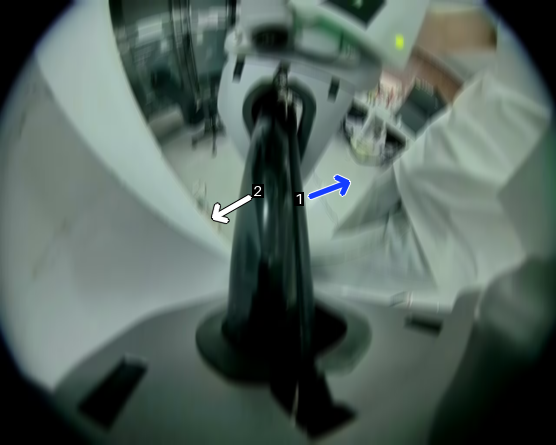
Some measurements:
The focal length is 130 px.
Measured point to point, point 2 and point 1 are 1.48m apart.
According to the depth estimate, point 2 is 1.05m from the camera.
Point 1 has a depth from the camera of 1.43m.
